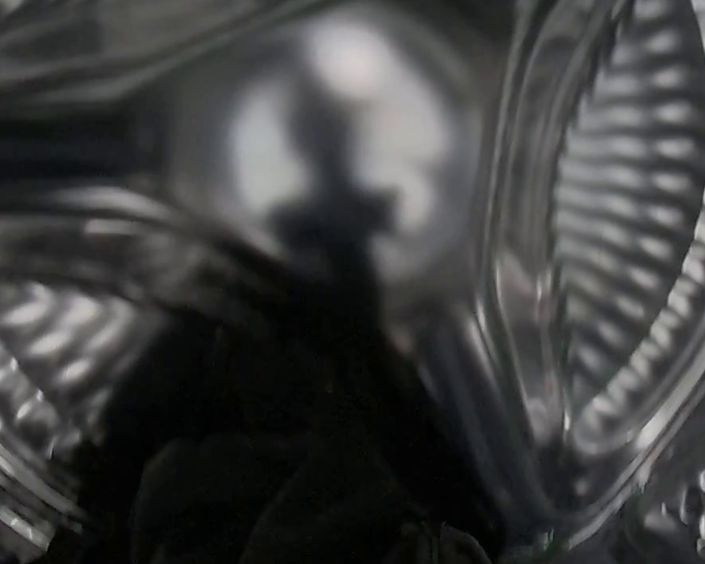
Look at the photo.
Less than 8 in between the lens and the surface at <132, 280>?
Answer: yes
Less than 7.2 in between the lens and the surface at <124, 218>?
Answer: yes
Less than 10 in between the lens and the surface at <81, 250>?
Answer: yes
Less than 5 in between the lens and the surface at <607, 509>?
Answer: no
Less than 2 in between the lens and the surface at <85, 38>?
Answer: no
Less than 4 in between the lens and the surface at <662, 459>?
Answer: no
